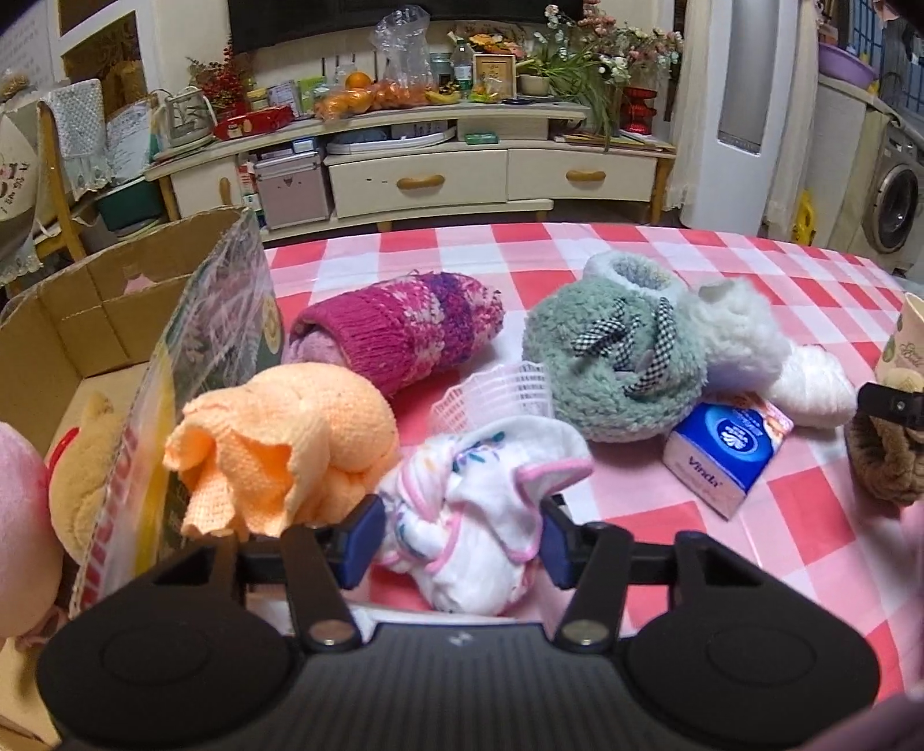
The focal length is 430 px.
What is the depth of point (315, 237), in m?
1.24
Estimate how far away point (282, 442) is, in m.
0.11
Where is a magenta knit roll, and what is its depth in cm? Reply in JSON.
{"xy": [405, 335], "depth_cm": 20.0}
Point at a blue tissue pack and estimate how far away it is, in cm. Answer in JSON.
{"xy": [722, 450], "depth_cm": 17.8}
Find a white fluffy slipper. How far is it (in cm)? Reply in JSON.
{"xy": [745, 341], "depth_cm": 17.2}
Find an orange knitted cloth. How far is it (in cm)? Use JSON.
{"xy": [289, 439], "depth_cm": 11.3}
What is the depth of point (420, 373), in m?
0.22
